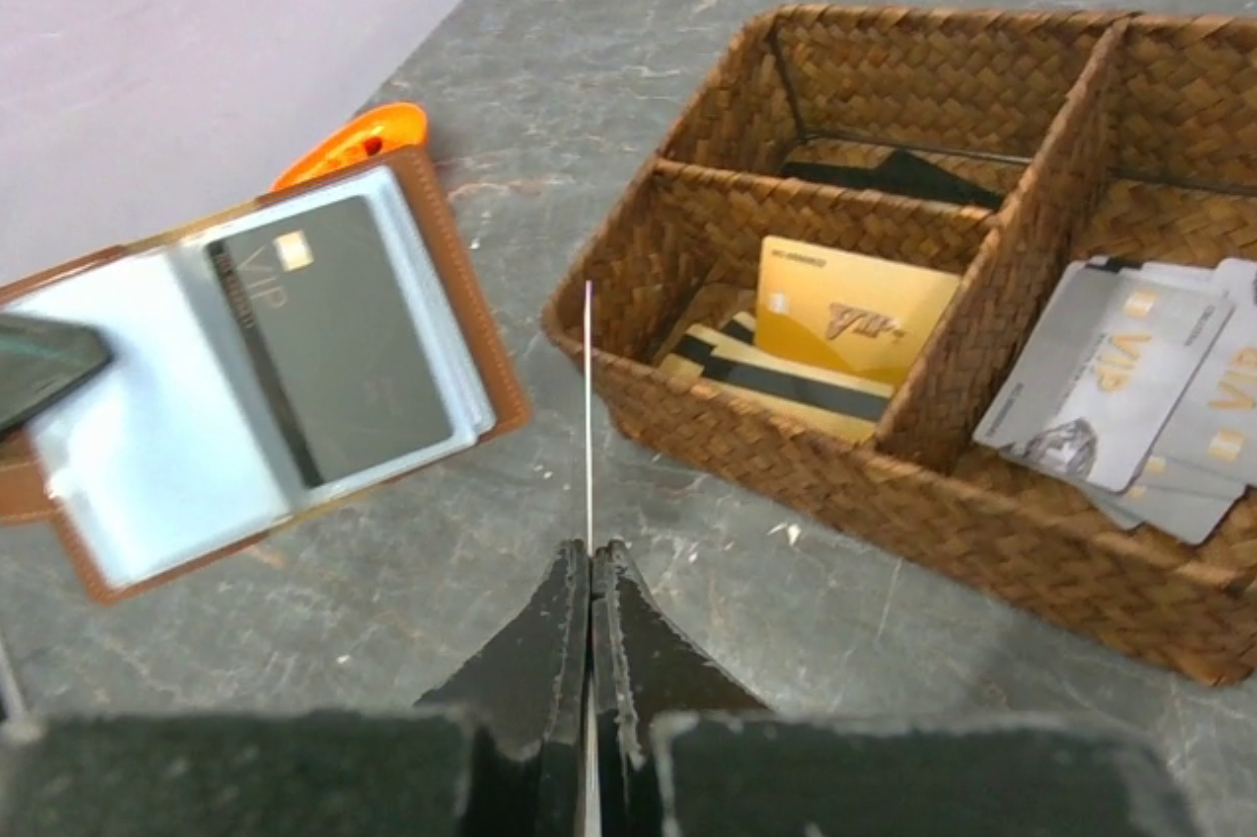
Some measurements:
Seen from the camera, in which direction would pushing the gold-tan card located at (853,308) sideways never bring it nearer to the pale credit card located at (1125,330): right or left? Format: JSON
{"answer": "left"}
Is the left half of the image free of the pale credit card located at (1125,330)? Format: JSON
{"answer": "yes"}
Is the horizontal gap from the gold-tan card located at (853,308) to the right edge bigger than half the image width? Format: JSON
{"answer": "no"}
